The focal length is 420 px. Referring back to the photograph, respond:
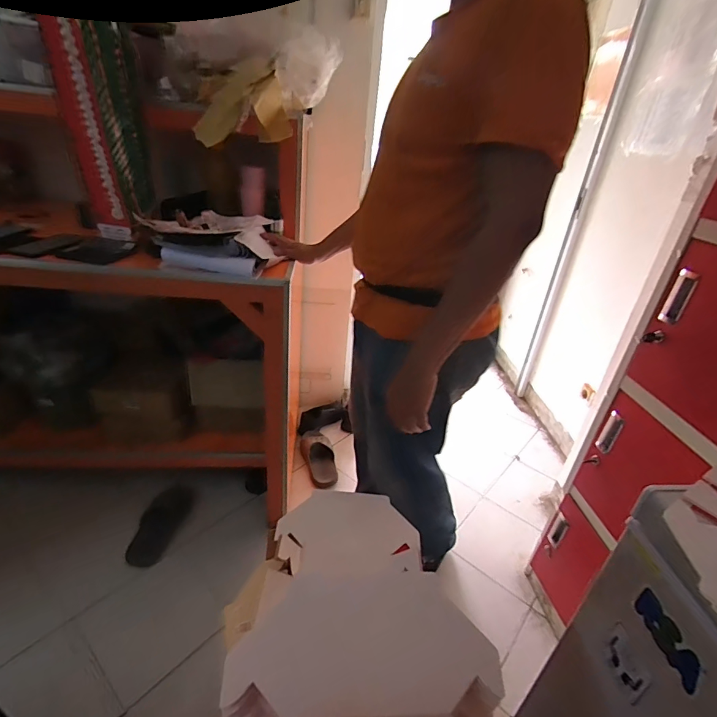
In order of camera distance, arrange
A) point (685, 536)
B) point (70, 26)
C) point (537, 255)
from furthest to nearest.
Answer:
point (537, 255)
point (70, 26)
point (685, 536)

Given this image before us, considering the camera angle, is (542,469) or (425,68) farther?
(542,469)

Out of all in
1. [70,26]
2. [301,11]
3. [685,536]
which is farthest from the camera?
[301,11]

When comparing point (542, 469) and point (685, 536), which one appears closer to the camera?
point (685, 536)

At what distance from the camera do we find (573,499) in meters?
1.061

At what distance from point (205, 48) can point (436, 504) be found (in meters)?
1.207

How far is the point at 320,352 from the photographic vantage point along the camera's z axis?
1811mm

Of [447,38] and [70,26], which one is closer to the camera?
[447,38]

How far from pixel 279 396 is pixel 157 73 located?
2.929 feet

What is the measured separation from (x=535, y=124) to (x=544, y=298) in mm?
1621

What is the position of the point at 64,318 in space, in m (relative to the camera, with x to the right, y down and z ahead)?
(-0.828, -0.113, 1.175)

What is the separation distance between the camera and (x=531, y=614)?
3.828ft

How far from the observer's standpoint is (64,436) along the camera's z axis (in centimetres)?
128.9

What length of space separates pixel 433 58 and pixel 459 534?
1.263m

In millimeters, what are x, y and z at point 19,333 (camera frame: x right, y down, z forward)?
(-936, -70, 1151)

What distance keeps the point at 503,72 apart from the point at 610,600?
30.20 inches

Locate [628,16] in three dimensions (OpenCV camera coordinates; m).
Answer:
(0.926, -1.174, 1.429)

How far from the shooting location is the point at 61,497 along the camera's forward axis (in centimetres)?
130.0

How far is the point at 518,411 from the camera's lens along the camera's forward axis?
200.6 centimetres

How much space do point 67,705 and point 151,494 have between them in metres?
0.541

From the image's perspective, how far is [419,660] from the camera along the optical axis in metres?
0.721

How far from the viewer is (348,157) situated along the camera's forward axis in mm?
1431

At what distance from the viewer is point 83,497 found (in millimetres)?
1305
